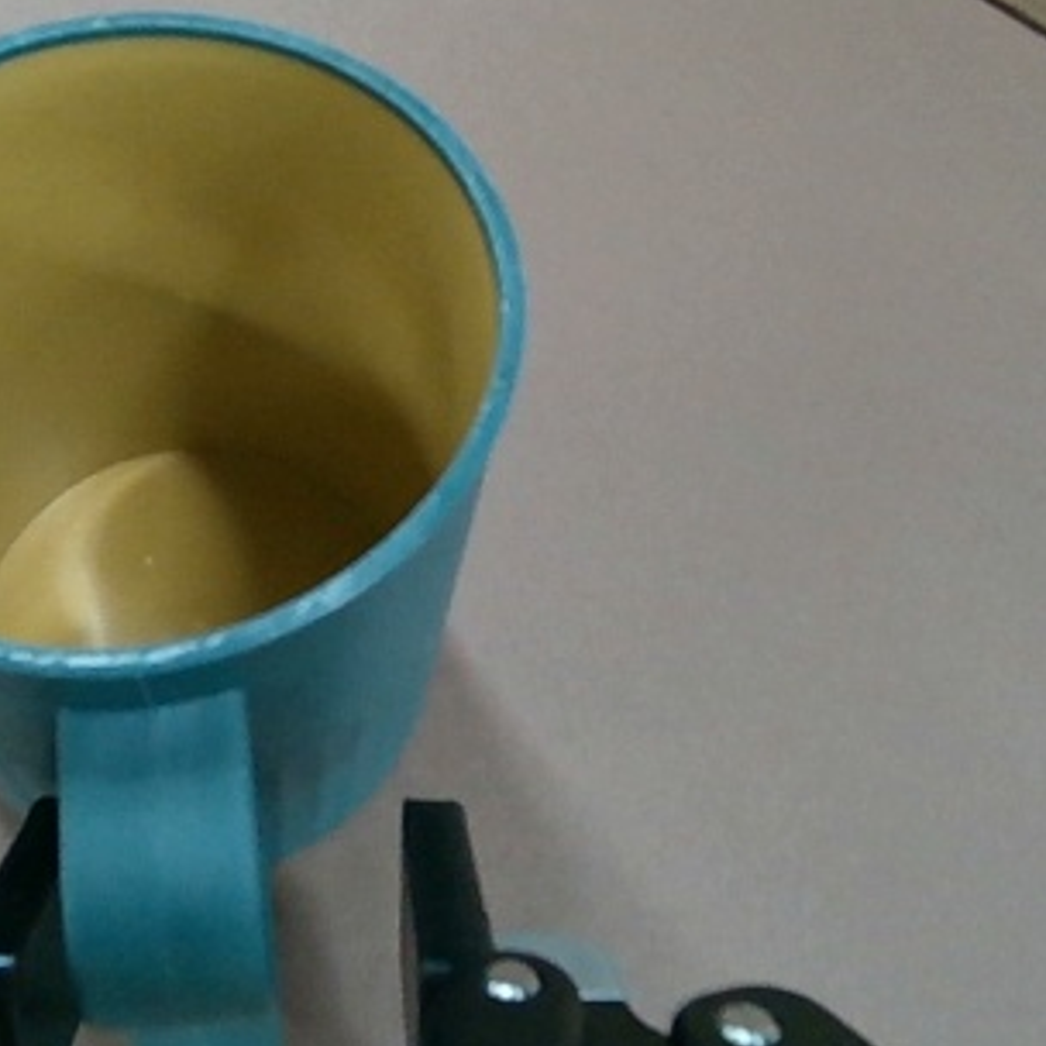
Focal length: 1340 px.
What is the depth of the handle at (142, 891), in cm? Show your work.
True span ≈ 1.8 cm
Edges: (62, 898), (268, 881)
Span in the image = √((268 − 62)² + (898 − 881)²) = 207 px
Depth = focal length × true span / span in the image = 1340 × 1.8 / 207 = 11.7 cm
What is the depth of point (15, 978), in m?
0.124
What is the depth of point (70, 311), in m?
0.189
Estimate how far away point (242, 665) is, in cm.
11.8
